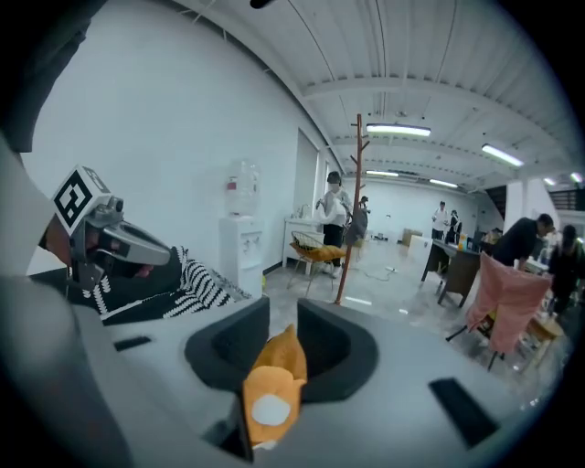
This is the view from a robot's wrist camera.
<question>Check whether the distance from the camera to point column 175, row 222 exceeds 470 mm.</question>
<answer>yes</answer>
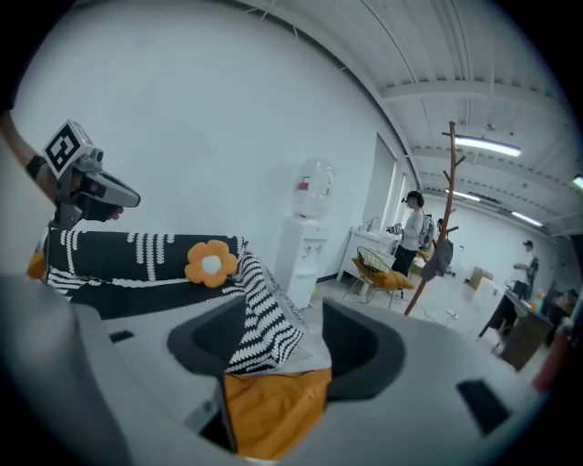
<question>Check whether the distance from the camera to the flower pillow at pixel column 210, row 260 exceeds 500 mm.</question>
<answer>yes</answer>
